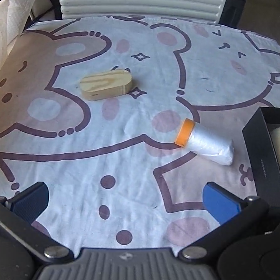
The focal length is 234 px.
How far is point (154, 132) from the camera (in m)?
0.363
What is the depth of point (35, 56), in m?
0.472
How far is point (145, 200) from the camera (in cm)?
30.4
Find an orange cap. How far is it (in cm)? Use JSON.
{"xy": [185, 132], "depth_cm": 32.0}
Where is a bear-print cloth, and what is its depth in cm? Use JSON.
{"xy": [95, 145], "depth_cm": 35.1}
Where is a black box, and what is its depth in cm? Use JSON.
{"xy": [264, 152], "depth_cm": 29.6}
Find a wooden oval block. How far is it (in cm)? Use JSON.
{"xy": [106, 89], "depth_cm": 38.6}
